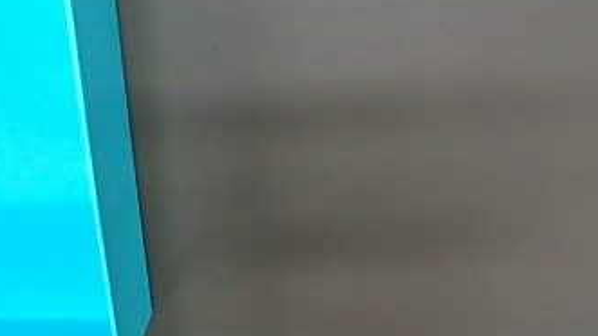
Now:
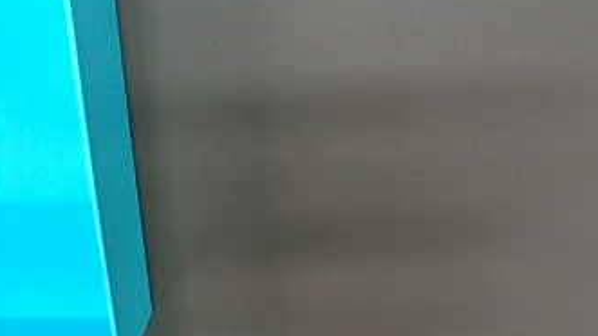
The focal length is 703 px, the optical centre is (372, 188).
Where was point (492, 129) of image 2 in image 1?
[490, 131]
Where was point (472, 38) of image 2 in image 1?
[470, 41]
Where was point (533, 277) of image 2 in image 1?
[532, 278]
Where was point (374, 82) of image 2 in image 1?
[373, 84]
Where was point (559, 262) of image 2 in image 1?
[557, 264]
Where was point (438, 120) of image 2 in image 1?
[436, 122]
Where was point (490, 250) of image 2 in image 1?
[488, 251]
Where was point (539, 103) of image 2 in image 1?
[536, 105]
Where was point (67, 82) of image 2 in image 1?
[68, 85]
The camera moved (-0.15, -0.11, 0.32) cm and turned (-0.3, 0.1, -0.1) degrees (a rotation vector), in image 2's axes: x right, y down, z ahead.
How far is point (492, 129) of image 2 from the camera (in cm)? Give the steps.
Same point in image 1: (490, 131)
Lens distortion: small
Without the rotation = (490, 131) rotated by (0.3, -0.1, 0.1) degrees = (489, 128)
Parallax in x = 489 - 492 = -3 px, too small to triangulate
Depth by eye ≈ 53.9 cm
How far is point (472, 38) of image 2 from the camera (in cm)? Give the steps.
Same point in image 1: (470, 41)
Lens distortion: small
Without the rotation = (470, 41) rotated by (0.3, -0.1, 0.1) degrees = (469, 37)
Parallax in x = 469 - 472 = -3 px, too small to triangulate
Depth by eye ≈ 51.5 cm
